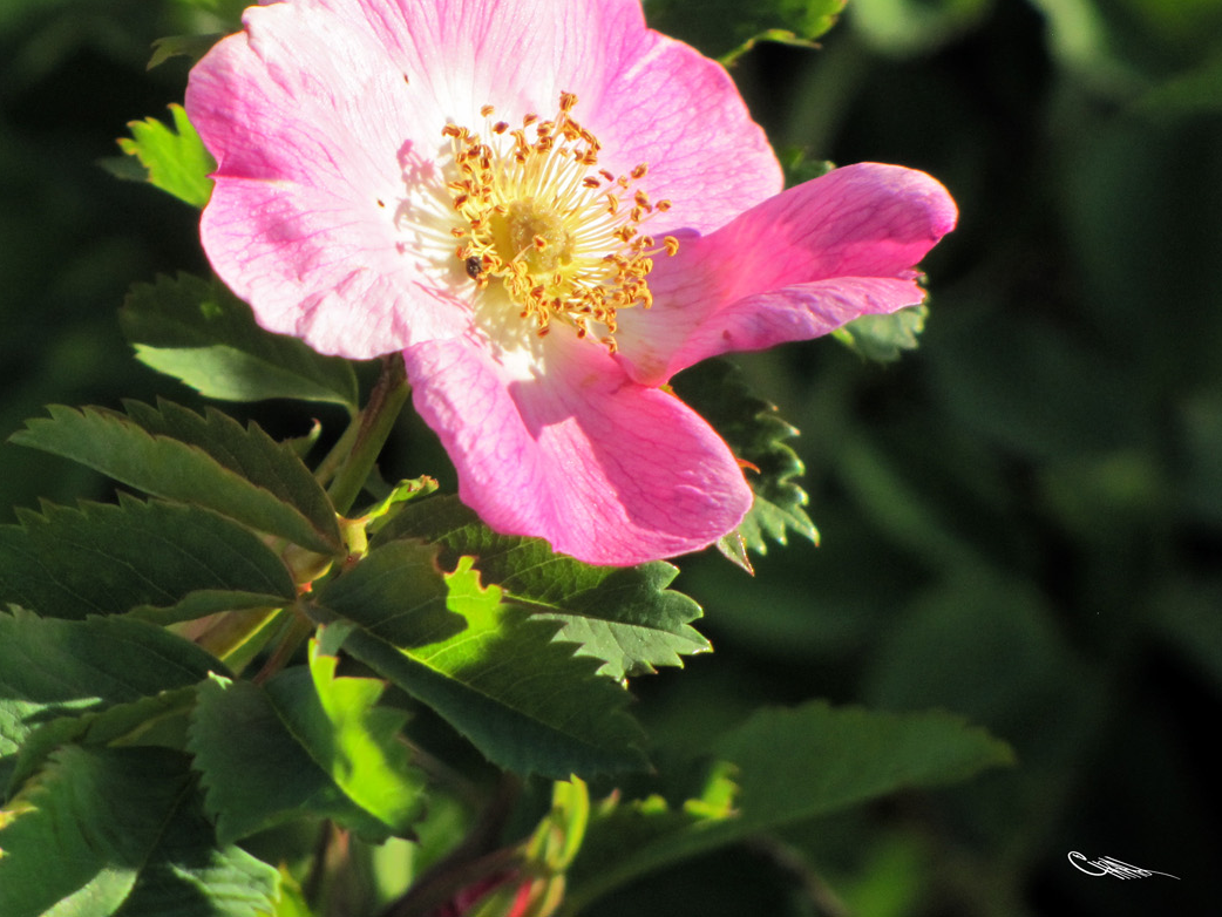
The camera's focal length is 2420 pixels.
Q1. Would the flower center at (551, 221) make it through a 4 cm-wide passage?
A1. yes

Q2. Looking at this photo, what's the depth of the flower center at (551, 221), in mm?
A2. 164

